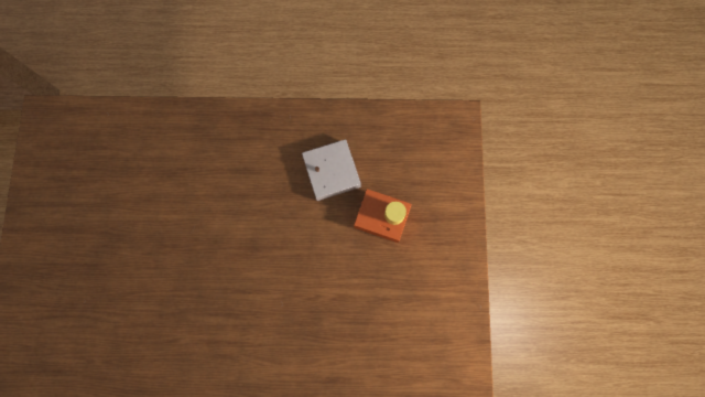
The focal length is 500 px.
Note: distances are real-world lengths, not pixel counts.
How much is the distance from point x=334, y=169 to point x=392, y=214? ~16.1 cm
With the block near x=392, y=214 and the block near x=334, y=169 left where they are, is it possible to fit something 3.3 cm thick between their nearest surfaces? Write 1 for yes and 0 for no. 0
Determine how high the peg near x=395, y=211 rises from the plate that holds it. ~3.8 cm
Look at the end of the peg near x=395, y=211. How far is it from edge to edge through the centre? ~3.9 cm
